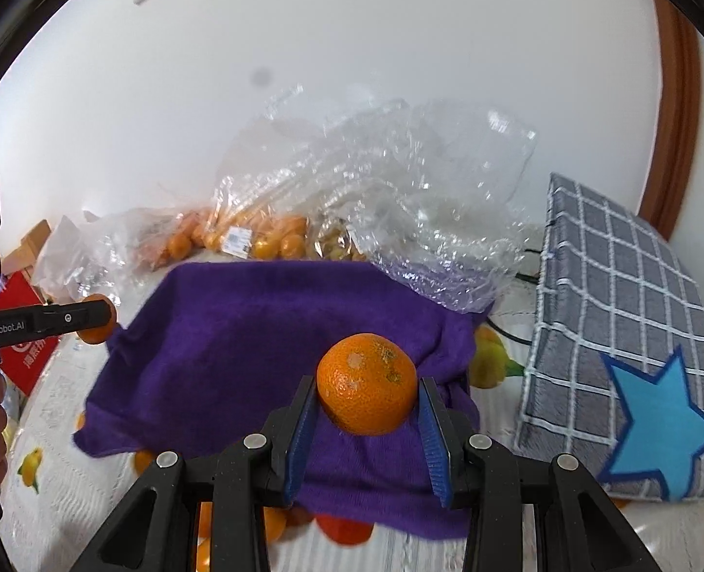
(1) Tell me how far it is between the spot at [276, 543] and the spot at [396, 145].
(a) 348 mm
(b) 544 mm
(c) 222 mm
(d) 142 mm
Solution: (a) 348 mm
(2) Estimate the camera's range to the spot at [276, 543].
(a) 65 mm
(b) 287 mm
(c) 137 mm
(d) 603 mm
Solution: (c) 137 mm
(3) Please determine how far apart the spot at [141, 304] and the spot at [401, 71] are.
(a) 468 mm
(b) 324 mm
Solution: (a) 468 mm
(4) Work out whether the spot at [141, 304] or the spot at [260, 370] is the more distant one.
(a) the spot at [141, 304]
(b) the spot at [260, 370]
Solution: (a) the spot at [141, 304]
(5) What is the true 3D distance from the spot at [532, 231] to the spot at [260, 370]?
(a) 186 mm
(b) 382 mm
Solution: (b) 382 mm
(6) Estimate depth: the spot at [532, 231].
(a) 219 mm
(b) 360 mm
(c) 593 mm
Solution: (b) 360 mm
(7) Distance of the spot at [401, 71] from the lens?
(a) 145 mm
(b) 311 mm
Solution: (b) 311 mm
